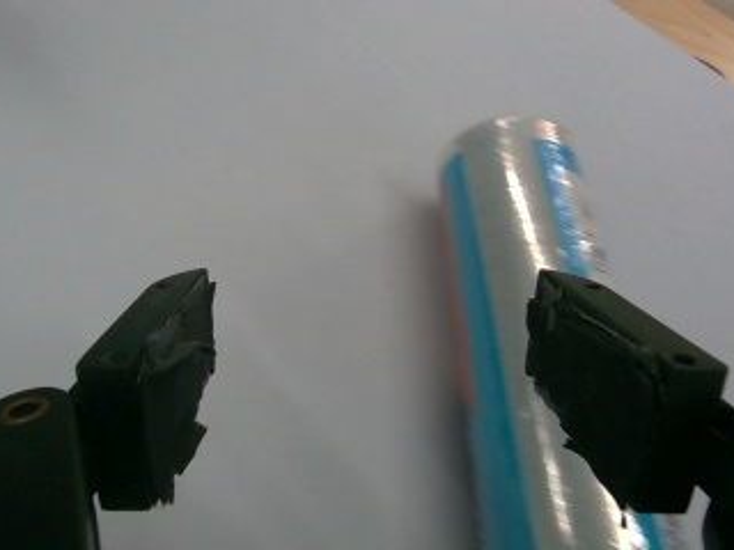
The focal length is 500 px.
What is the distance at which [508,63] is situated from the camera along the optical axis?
0.304 m

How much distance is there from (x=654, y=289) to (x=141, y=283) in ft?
0.781

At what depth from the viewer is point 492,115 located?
11.15 inches

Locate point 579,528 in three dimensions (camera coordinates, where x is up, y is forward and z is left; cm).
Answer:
(-7.3, 14.7, -6.1)

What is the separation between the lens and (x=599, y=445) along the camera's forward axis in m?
0.081

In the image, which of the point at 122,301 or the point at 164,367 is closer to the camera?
the point at 164,367

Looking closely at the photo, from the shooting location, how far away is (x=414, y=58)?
0.295 m

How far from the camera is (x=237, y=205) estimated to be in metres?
0.235

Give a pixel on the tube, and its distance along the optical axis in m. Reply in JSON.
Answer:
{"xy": [510, 285], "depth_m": 0.184}

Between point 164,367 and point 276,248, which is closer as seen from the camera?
point 164,367

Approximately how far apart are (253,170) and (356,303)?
0.281 ft

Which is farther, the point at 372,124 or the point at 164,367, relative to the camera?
the point at 372,124

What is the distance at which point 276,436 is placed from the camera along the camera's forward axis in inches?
7.60

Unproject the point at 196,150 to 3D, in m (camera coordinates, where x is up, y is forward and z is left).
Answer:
(0.063, 0.245, 0.086)

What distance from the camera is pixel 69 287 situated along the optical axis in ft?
0.675

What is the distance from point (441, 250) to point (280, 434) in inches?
4.39

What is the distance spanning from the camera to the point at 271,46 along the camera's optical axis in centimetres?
28.2

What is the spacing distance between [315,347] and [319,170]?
92mm
